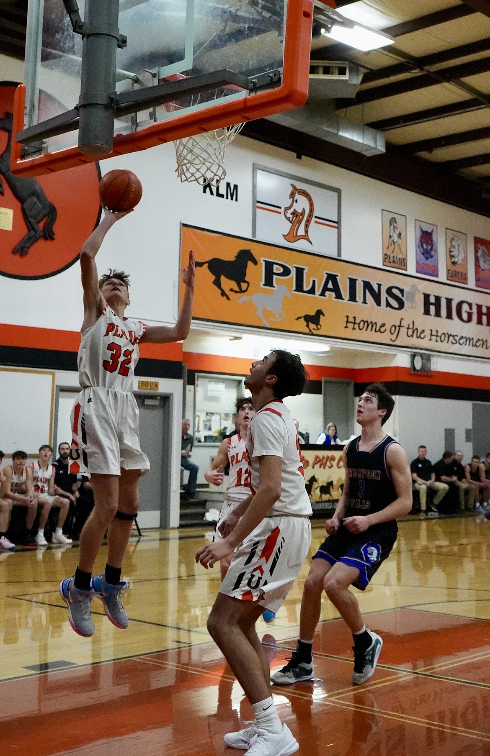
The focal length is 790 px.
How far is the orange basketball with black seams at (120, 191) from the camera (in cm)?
423.0
